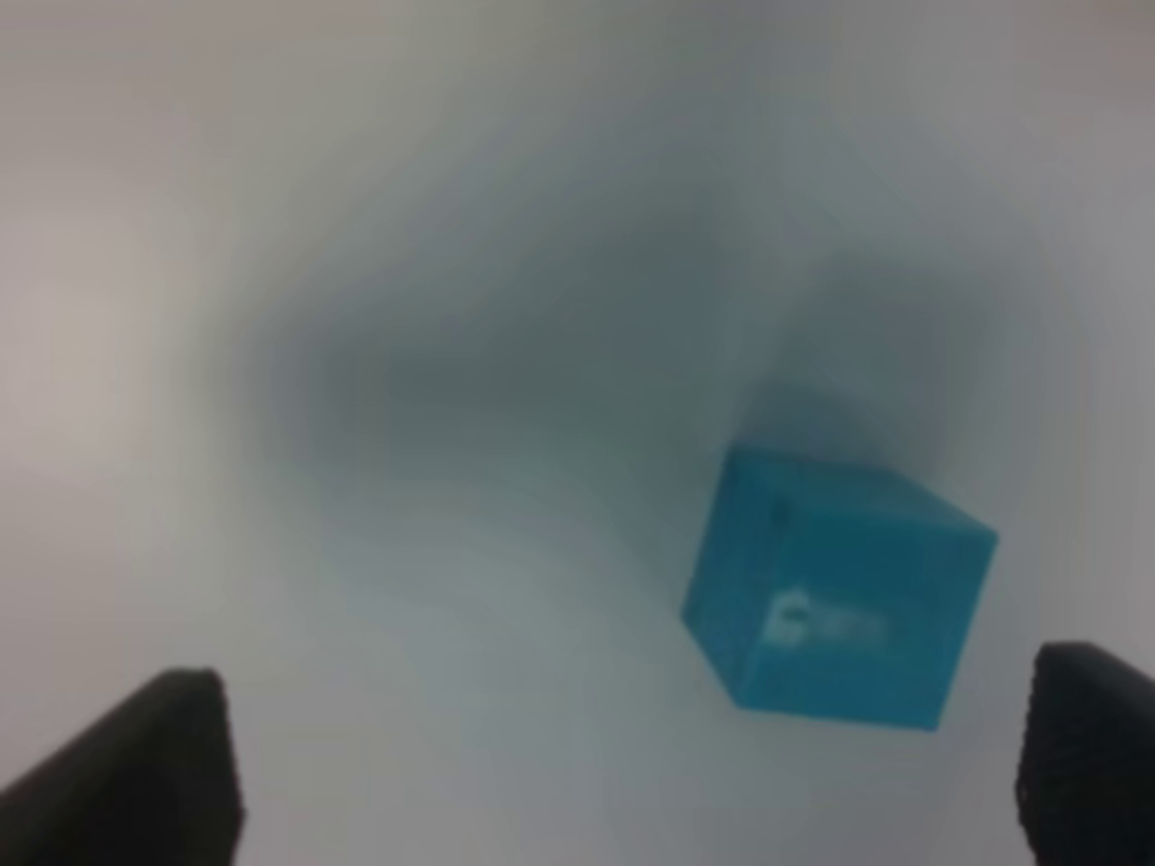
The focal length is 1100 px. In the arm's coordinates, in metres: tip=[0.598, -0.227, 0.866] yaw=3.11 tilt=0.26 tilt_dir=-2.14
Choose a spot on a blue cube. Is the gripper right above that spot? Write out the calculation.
Blue cube: at (840, 605)
Going straight down, the gripper lands at: (508, 500)
Error right in the image ≈ 0.055 m
Error up in the image ≈ -0.012 m
Image right, in the arm's axes = (cos(yaw), sin(yaw)) = (cos(3.11), sin(3.11)) = (-1.000, 0.032)
Image up, in the arm's axes = (-sin(yaw), cos(yaw)) = (-0.032, -1.000)
Move = error right × image right + error up × image up = 0.055 × (-1.000, 0.032) + (-0.012) × (-0.032, -1.000) = (-0.055, 0.014) m
Goal = tip + move = (0.598, -0.227) + (-0.055, 0.014) = (0.543, -0.213) m
Distance to move = √((-0.055)² + 0.014²) = 0.057 m
Lined up (within 0.02 m)? 0.057 ≥ 0.02, so no
